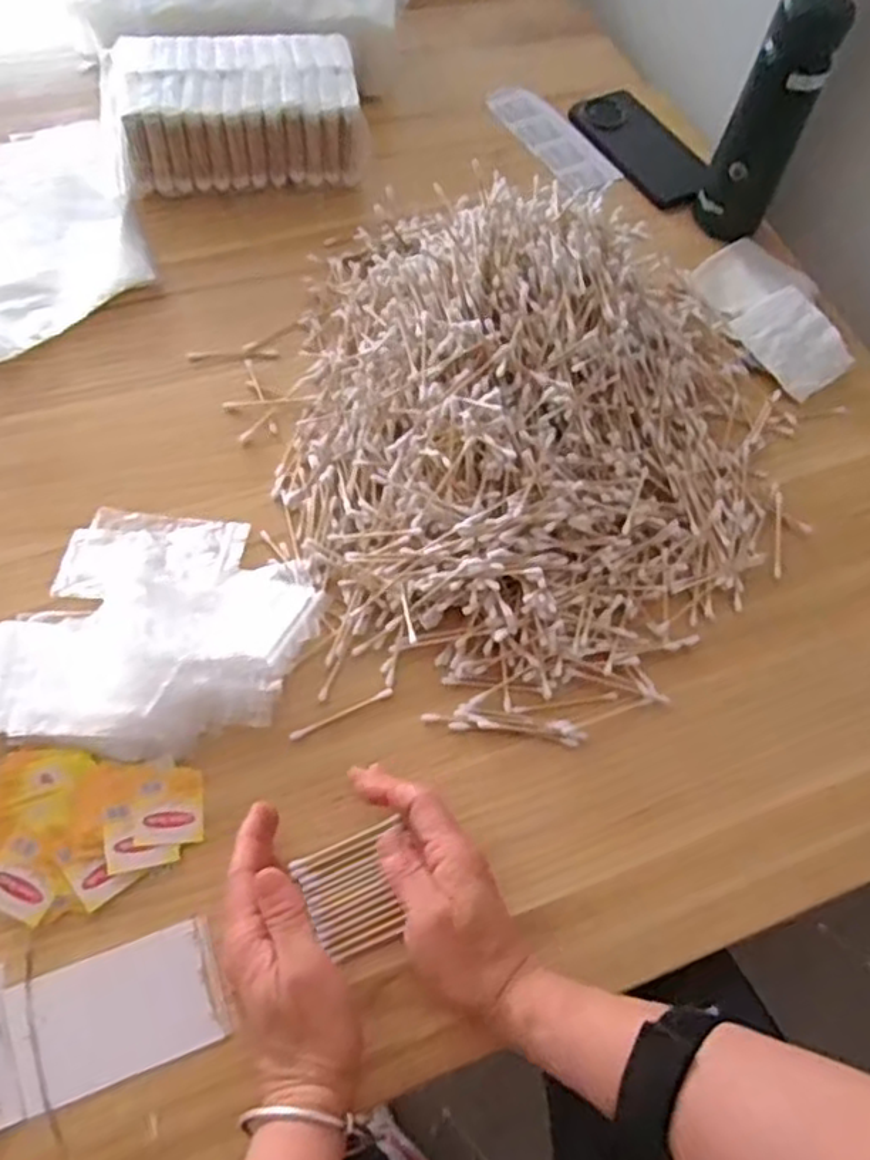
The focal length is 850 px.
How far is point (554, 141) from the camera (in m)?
0.773
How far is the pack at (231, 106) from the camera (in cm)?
71.0
